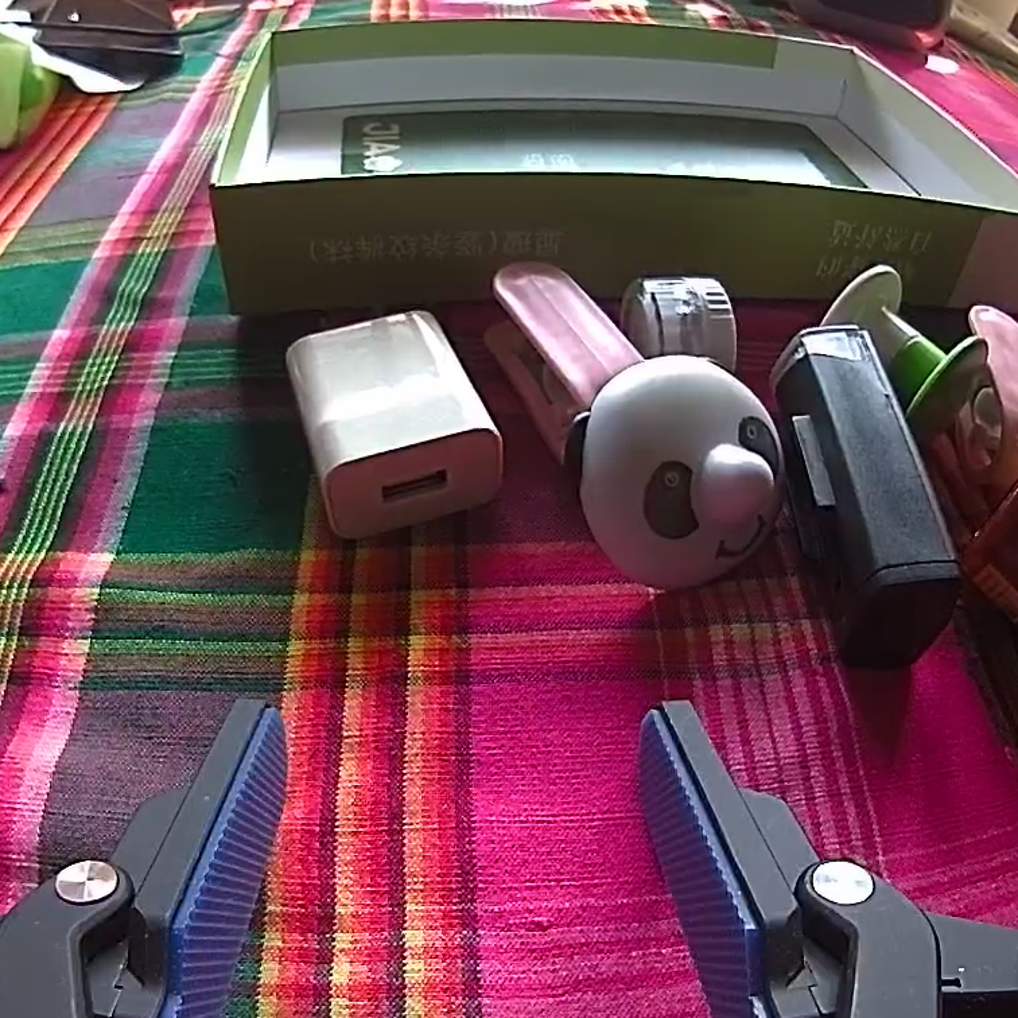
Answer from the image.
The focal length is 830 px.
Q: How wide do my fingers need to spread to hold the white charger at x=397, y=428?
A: 3.2 centimetres
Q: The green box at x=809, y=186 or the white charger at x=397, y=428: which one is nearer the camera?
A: The white charger
